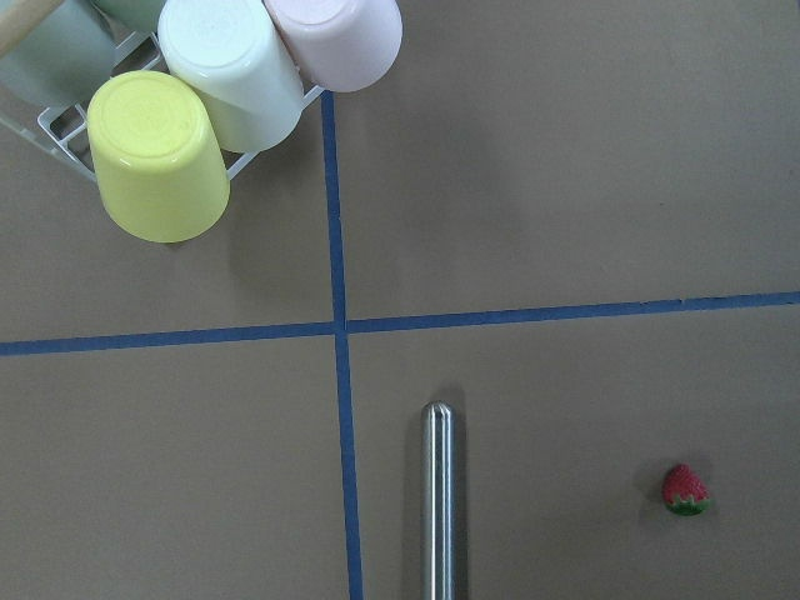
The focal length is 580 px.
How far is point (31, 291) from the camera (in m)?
0.430
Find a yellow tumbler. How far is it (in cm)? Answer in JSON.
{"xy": [159, 168], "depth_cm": 29.1}
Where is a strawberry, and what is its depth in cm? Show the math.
Pixel: (684, 494)
Edge pixels: (666, 505), (701, 480)
Size in the image = sqrt((701 - 666)**2 + (505 - 480)**2) = 43 px
True size ~ 3.1 cm
Distance from the camera = focal length * true size / size in the image = 580 * 3.1 / 43 = 41.8 cm
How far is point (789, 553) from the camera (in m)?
0.437
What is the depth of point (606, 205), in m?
0.456
